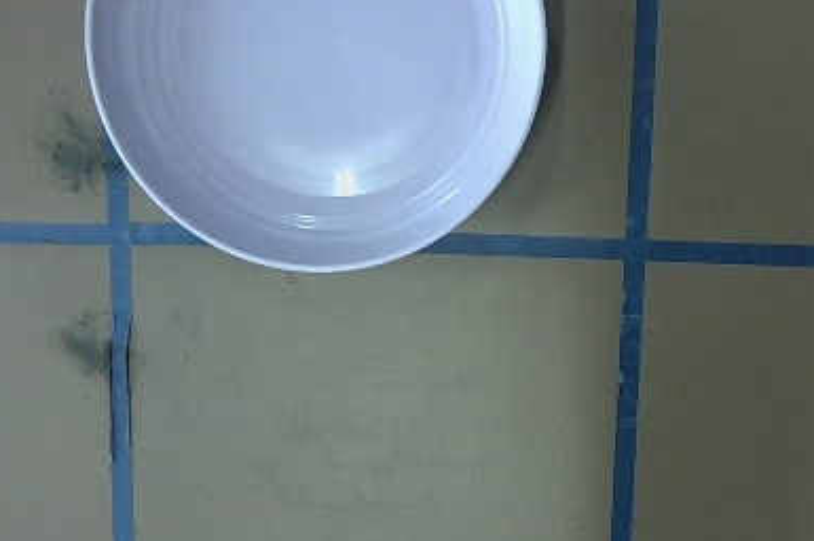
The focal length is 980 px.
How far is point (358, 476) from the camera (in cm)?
46.4
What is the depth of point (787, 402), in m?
0.452
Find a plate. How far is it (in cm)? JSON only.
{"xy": [318, 24], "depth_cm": 43.7}
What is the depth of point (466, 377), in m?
0.456
